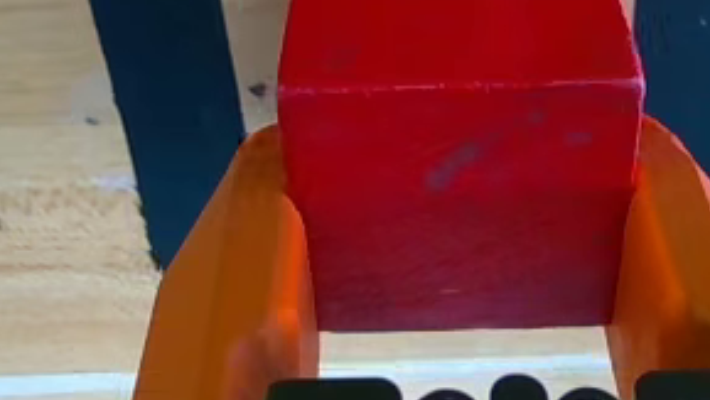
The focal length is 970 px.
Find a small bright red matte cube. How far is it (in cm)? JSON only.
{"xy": [458, 55], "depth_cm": 10.6}
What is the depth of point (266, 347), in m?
0.095
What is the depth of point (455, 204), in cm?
11.1
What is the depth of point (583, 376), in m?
0.192
